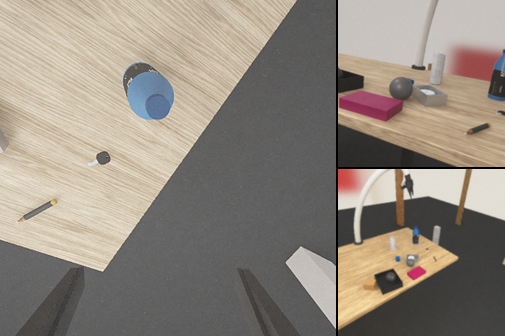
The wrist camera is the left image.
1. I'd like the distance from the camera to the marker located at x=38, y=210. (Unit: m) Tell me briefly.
In this image, the depth of the marker located at x=38, y=210 is roughly 0.576 m.
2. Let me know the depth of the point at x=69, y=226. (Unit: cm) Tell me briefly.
In camera coordinates, the point at x=69, y=226 has a depth of 62.2 cm.
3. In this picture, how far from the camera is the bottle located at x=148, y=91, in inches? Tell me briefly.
The depth of the bottle located at x=148, y=91 is 14.5 in.
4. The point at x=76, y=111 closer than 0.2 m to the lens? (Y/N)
N
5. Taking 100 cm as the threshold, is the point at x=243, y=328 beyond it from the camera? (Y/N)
Y
